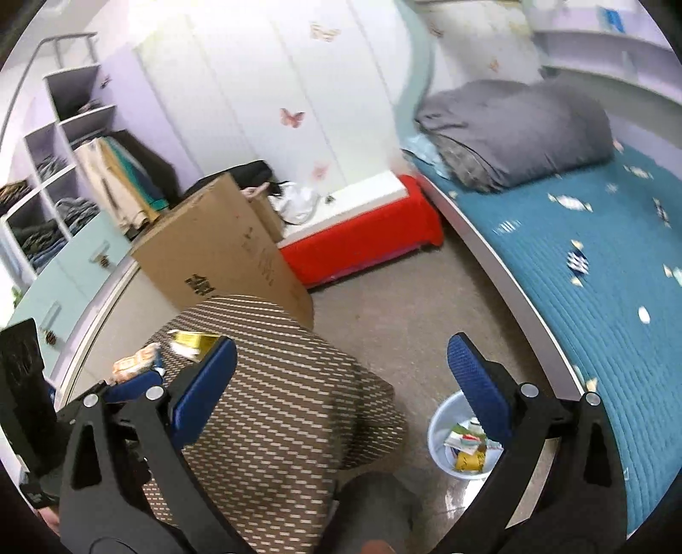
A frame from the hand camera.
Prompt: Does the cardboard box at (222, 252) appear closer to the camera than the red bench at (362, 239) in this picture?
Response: Yes

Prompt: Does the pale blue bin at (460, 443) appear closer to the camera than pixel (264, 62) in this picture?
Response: Yes

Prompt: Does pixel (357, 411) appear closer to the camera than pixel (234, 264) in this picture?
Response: Yes

